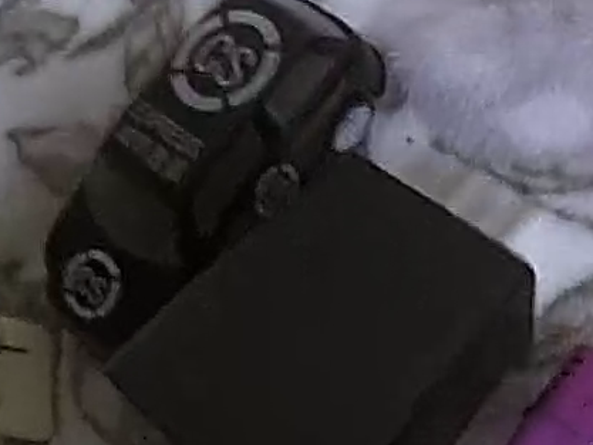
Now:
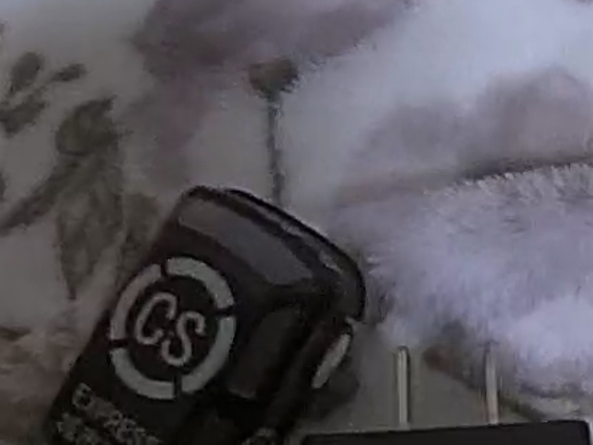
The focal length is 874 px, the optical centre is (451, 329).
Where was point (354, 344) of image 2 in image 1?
[373, 121]
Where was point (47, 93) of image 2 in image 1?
out of view
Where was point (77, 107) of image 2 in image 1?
out of view
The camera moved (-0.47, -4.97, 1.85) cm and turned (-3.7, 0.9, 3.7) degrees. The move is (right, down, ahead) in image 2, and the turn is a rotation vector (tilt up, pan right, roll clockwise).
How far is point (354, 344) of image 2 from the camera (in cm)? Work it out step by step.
In image 1: (373, 121)
Lens distortion: small
Without the rotation = (373, 121) rotated by (3.7, -0.9, -3.7) degrees = (342, 66)
Parallax in y = 66 - 344 = -278 px
Pixels from centre = 66 - 329 = -263 px
Depth = (focal length × move down - pixels from centre × move ahead) / parallax = (874 × (-4.97) - (-263) × 1.85) / (-278) = (-4343.78 - (-486.55)) / (-278) = -3857.23 / (-278) = 13.9 cm
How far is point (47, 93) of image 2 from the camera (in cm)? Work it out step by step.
In image 1: out of view, so can't triangulate
Depth by eye ≈ 17.3 cm
